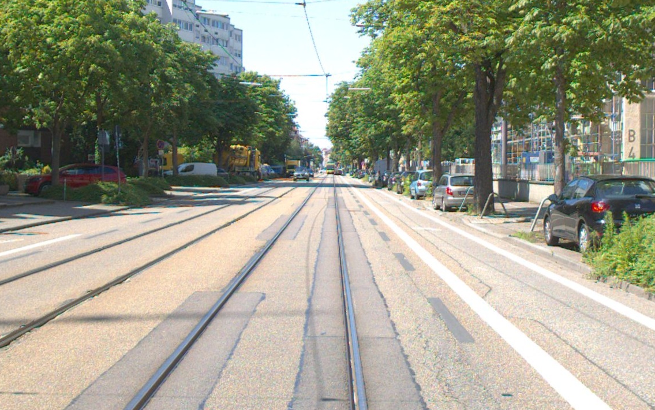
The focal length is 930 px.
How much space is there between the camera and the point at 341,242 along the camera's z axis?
65.1ft

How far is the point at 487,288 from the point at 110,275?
5.20 meters

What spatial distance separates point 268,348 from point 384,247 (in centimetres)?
1024

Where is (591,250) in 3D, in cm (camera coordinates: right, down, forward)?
(444, 74, 1554)

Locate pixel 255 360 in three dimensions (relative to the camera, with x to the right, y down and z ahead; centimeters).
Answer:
(-57, 118, 755)

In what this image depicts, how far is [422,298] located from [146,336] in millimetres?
3830

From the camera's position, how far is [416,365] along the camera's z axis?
23.9 ft

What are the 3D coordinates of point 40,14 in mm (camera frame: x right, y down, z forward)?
(-11730, -7439, 38264)

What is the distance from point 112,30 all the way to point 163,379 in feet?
110

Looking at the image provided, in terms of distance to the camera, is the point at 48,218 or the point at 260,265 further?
the point at 48,218

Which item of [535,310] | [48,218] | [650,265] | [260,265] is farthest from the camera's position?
[48,218]

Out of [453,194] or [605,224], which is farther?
[453,194]

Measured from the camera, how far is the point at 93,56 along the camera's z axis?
1579 inches

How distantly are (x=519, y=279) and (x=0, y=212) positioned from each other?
66.7 ft

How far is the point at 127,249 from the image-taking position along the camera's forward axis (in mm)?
17323

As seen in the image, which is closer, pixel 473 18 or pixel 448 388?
pixel 448 388

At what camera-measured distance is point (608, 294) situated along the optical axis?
12116 mm

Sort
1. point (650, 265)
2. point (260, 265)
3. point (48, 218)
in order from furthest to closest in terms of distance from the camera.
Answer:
point (48, 218)
point (260, 265)
point (650, 265)

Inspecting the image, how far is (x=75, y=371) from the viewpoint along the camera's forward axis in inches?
278

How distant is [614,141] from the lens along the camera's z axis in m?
49.2

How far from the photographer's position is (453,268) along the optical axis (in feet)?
48.0

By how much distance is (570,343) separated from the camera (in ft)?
27.7

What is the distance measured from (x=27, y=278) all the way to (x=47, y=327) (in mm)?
4196
